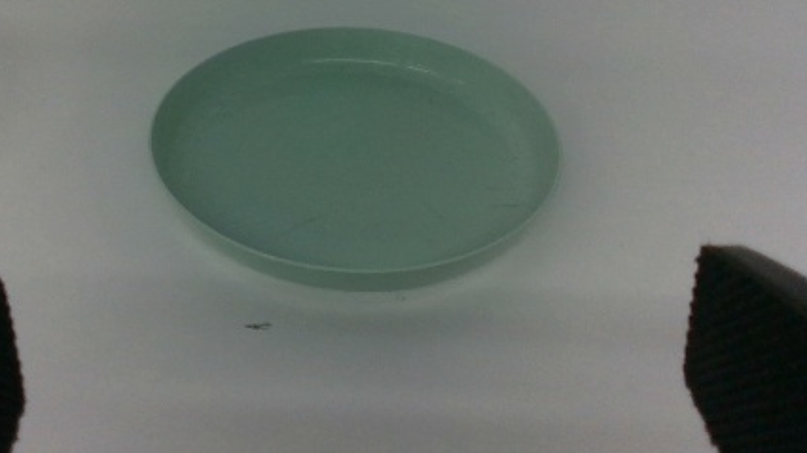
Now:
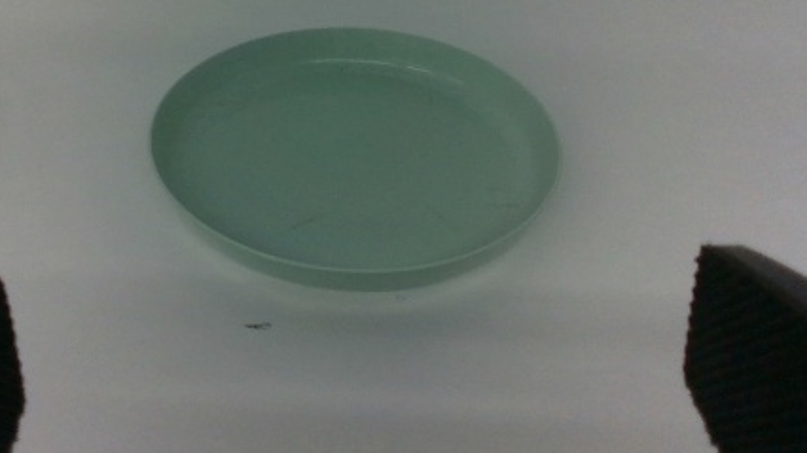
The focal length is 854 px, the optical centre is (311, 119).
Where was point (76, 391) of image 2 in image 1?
[77, 391]
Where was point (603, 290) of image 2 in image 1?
[603, 291]
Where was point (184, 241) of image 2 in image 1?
[184, 241]
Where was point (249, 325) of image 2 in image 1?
[249, 325]
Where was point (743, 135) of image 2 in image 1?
[743, 136]
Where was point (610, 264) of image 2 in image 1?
[611, 264]
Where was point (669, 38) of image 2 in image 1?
[669, 39]
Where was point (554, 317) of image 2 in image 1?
[554, 317]
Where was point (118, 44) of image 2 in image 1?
[118, 44]
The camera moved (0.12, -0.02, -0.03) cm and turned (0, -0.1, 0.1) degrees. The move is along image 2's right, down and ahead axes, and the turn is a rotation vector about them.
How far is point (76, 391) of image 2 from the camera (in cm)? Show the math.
In image 1: (77, 391)
Lens distortion: small
Corrected for the turn = (77, 391) rotated by (0, 0.1, -0.1) degrees = (79, 391)
Disparity in x = 79 - 76 = 3 px, too small to triangulate
Depth ≈ 30.0 cm
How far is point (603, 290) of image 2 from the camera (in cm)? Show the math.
In image 1: (603, 291)
Lens distortion: small
Corrected for the turn = (603, 291) rotated by (0, 0.1, -0.1) degrees = (605, 291)
Disparity in x = 605 - 603 = 2 px, too small to triangulate
Depth ≈ 35.1 cm
